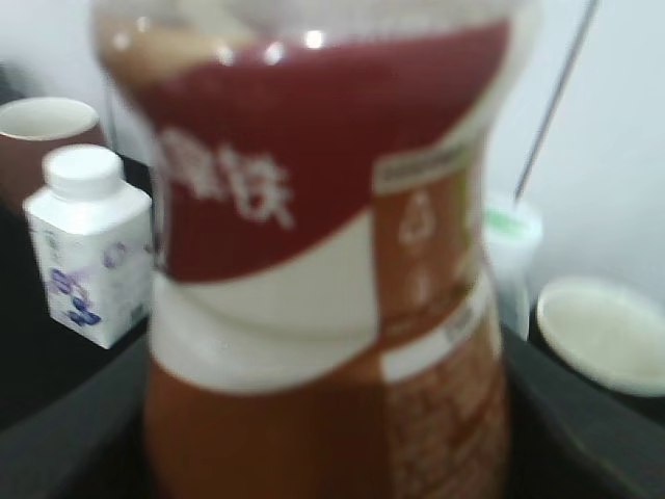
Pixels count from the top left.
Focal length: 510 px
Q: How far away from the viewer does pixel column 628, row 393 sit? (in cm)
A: About 35.6 cm from the camera.
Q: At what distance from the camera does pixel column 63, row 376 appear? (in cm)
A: I'd say 35.7 cm.
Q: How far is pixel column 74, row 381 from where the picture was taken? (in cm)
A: That's 35.5 cm.
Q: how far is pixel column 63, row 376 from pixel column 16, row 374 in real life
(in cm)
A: About 3.5 cm, straight-line.
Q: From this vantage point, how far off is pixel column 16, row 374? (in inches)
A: The camera is 14.2 in from pixel column 16, row 374.
